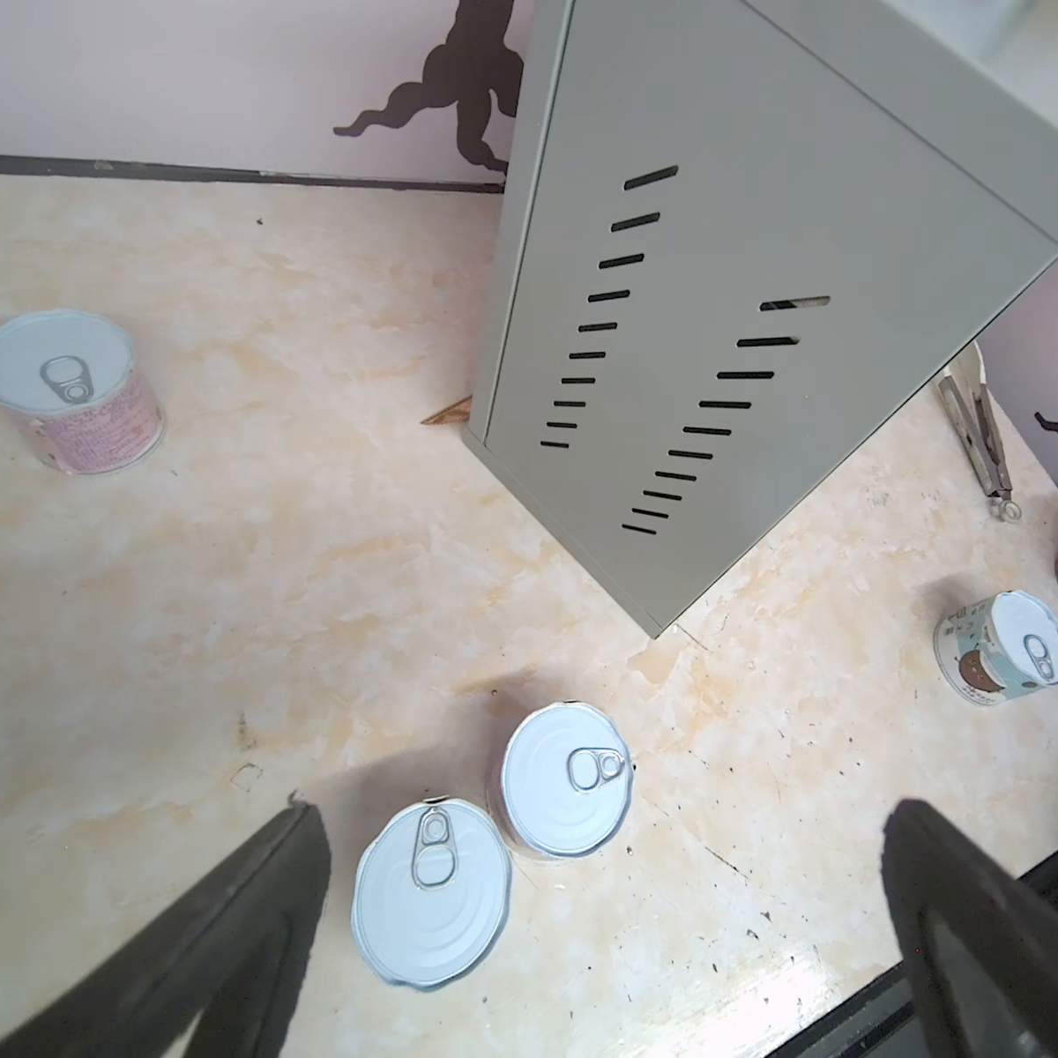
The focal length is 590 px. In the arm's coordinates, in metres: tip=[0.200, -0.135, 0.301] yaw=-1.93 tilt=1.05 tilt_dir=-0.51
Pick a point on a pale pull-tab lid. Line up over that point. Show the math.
Pale pull-tab lid: at (434, 839)
Going straight down, the gripper lands at: (470, 883)
Gap right in the image ≈ -0.019 m
Gap up in the image ≈ 0.017 m
Image right, in the arm's axes = (cos(yaw), sin(yaw)) = (cos(-1.93), sin(-1.93)) = (-0.352, -0.936)
Image up, in the arm's axes = (-sin(yaw), cos(yaw)) = (0.936, -0.352)
Move = gap right · image right + gap up · image up = -0.019 · (-0.352, -0.936) + 0.017 · (0.936, -0.352) = (0.023, 0.012) m
Target = tip + move = (0.200, -0.135) + (0.023, 0.012) = (0.223, -0.123) m
Length of the move = √(0.023² + 0.012²) = 0.026 m
Already lined up (within 0.02 m)? 0.026 ≥ 0.02, so no
